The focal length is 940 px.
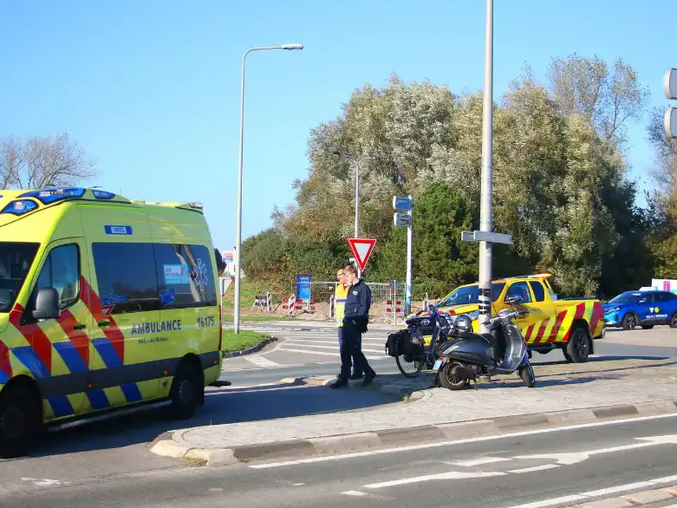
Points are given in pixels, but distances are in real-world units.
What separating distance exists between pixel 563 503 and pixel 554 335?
512 inches

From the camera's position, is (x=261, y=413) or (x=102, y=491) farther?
(x=261, y=413)

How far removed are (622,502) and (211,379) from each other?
267 inches

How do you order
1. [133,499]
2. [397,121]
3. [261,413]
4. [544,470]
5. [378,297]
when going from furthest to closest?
[397,121], [378,297], [261,413], [544,470], [133,499]

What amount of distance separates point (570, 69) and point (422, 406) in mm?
56256

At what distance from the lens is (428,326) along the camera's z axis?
16.4 m

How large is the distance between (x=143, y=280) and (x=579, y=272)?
148 feet

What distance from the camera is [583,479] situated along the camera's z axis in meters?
8.33

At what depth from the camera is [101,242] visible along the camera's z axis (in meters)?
10.6

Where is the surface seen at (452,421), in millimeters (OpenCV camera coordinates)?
(1355, 2002, 11226)

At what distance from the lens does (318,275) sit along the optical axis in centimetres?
5716

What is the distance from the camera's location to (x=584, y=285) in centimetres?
5381

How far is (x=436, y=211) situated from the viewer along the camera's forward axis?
5141 centimetres

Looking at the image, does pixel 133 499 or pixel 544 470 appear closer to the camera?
pixel 133 499

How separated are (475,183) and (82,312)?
150 feet

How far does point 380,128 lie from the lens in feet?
196

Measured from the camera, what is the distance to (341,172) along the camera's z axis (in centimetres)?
6199

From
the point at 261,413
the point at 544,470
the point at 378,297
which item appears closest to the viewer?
the point at 544,470

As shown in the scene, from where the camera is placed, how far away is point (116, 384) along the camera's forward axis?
10567 millimetres

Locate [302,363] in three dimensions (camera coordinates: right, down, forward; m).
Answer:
(-0.83, 2.56, 21.92)

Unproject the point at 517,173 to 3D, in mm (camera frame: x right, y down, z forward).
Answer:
(9964, -4476, 52408)

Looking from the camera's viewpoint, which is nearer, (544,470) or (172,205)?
(544,470)

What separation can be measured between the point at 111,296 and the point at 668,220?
57222 millimetres
